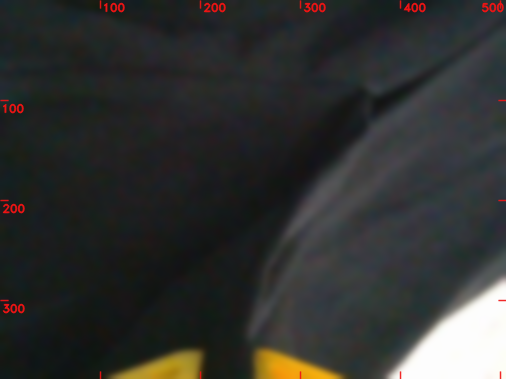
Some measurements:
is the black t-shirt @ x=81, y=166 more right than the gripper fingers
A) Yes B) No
B
